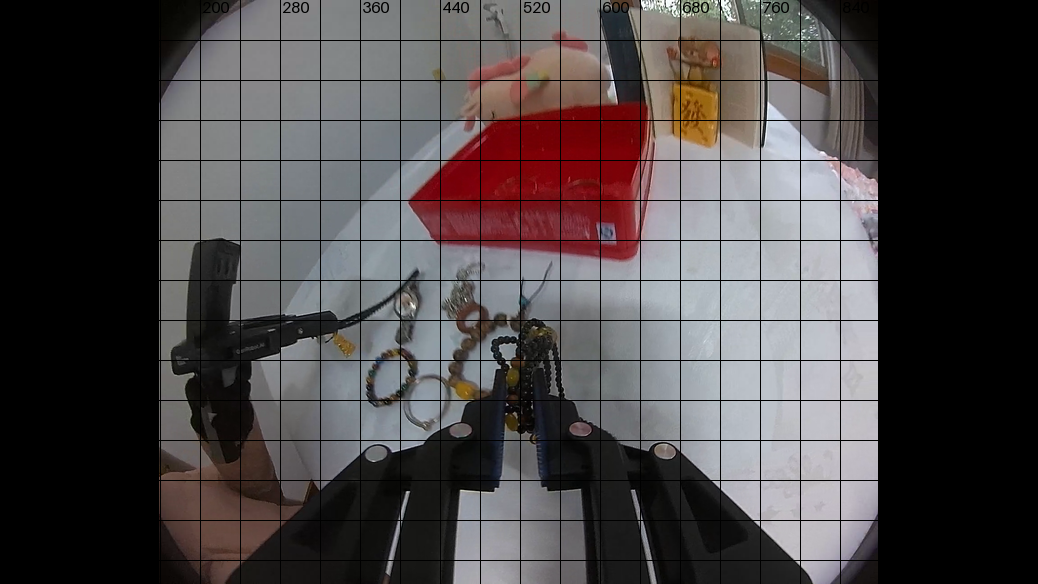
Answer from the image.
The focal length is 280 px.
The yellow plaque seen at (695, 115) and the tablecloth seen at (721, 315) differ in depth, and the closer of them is the tablecloth.
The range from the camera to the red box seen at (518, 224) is 0.240 metres.
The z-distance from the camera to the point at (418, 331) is 0.258 metres.
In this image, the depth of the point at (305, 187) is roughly 0.842 metres.
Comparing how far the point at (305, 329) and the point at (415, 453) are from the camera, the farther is the point at (305, 329).
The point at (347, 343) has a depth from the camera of 0.273 metres.
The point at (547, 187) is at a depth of 0.322 metres.
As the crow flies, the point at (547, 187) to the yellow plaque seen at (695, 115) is 0.257 metres.
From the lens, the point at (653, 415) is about 0.146 metres away.
